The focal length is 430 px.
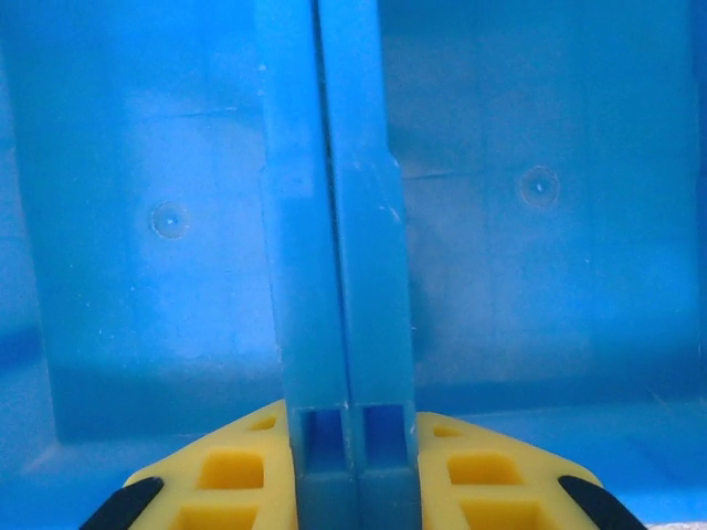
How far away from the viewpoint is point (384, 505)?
6.5 centimetres

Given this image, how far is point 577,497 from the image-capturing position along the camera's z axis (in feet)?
0.185

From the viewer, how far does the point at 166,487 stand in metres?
0.061

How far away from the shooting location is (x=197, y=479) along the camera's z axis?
63 millimetres

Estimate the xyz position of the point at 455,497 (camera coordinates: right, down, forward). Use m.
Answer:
(0.014, 0.031, 0.058)

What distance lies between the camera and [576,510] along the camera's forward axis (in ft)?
0.177

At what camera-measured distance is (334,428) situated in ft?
0.232

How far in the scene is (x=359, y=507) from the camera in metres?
0.065

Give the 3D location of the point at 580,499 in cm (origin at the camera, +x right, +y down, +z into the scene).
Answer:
(3.0, 3.1, 5.6)

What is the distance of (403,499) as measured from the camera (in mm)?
65

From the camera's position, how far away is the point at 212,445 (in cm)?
7.3
